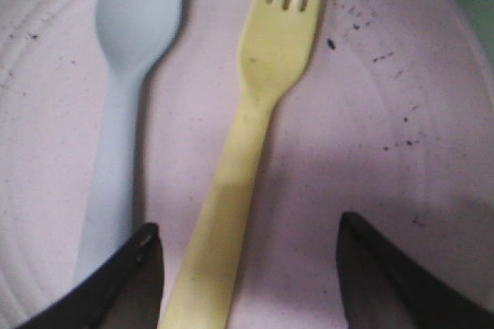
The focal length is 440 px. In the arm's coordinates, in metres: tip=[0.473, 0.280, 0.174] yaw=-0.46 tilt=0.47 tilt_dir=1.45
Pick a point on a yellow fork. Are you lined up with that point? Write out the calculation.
Yellow fork: pixel (283, 16)
Going straight down, the gripper lands at: (274, 231)
Error right in the image ≈ 0.005 m
Error up in the image ≈ 0.073 m
Image right, in the arm's axes = (cos(yaw), sin(yaw)) = (cos(-0.46), sin(-0.46)) = (0.896, -0.444)
Image up, in the arm's axes = (-sin(yaw), cos(yaw)) = (0.444, 0.896)
Move = error right * image right + error up * image up = 0.005 * (0.896, -0.444) + 0.073 * (0.444, 0.896) = (0.037, 0.063) m
New position = tip + move = (0.473, 0.280) + (0.037, 0.063) = (0.510, 0.343) m
Distance to move = sqrt(0.037^2 + 0.063^2) = 0.073 m
Lined up (within 0.02 m)? 0.073 >= 0.02, so no
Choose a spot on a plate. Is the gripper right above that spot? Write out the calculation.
Plate: pixel (389, 132)
Going straight down, the gripper lands at: (274, 231)
Error right in the image ≈ 0.039 m
Error up in the image ≈ 0.034 m
Image right, in the arm's axes = (cos(yaw), sin(yaw)) = (cos(-0.46), sin(-0.46)) = (0.896, -0.444)
Image up, in the arm's axes = (-sin(yaw), cos(yaw)) = (0.444, 0.896)
Move = error right * image right + error up * image up = 0.039 * (0.896, -0.444) + 0.034 * (0.444, 0.896) = (0.050, 0.013) m
New position = tip + move = (0.473, 0.280) + (0.050, 0.013) = (0.523, 0.293) m
Distance to move = sqrt(0.050^2 + 0.013^2) = 0.052 m
Lined up (within 0.02 m)? 0.052 >= 0.02, so no
